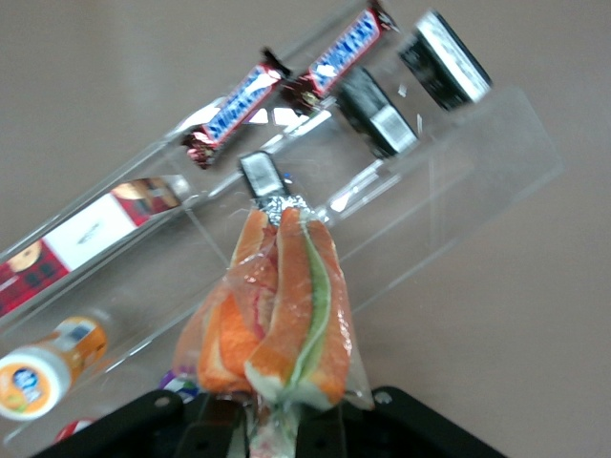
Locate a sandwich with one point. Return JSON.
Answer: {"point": [282, 310]}
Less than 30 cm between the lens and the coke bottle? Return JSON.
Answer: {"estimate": null}
